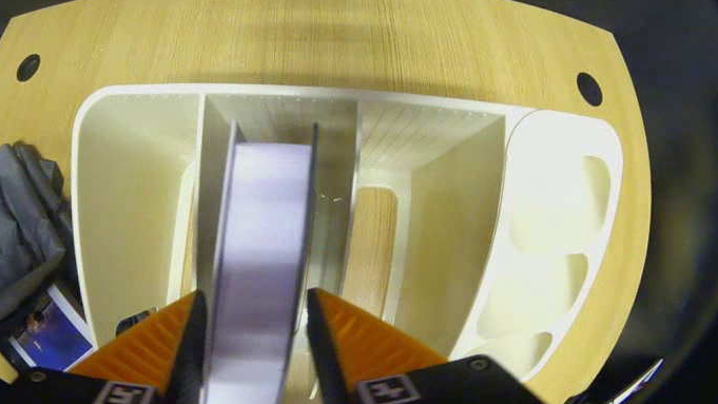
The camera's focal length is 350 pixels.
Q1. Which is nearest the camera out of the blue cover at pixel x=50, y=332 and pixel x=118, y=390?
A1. pixel x=118, y=390

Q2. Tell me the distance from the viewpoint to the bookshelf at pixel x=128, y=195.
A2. 21.6 cm

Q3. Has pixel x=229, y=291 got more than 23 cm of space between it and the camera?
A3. no

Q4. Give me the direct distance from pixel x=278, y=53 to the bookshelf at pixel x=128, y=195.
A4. 25.0 cm

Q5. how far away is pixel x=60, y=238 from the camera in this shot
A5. 27.6 cm

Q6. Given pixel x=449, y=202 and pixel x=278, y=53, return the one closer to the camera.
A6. pixel x=449, y=202

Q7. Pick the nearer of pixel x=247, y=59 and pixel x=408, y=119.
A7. pixel x=408, y=119

